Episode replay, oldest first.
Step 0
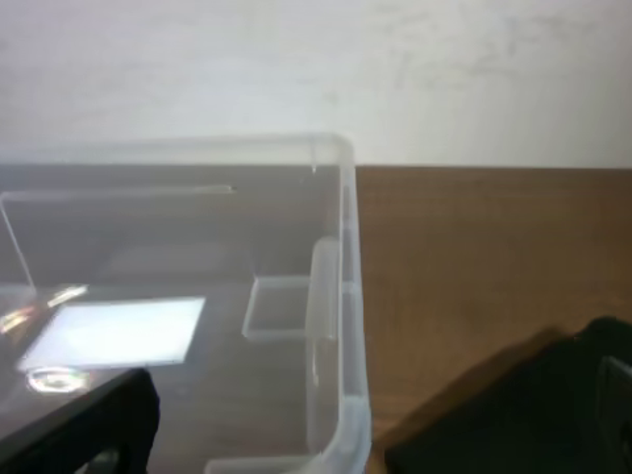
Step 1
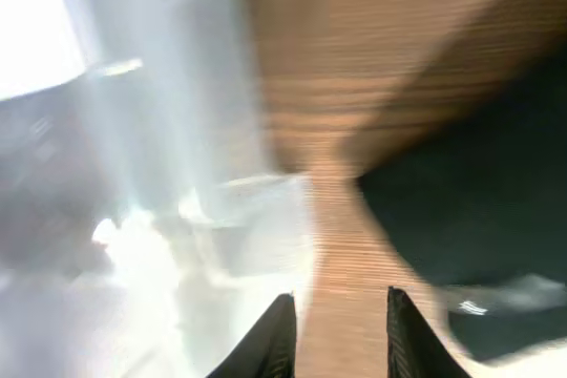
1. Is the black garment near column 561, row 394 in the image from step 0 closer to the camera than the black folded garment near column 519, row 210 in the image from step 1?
nope
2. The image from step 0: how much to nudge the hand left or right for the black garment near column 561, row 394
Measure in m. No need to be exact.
0.14 m right
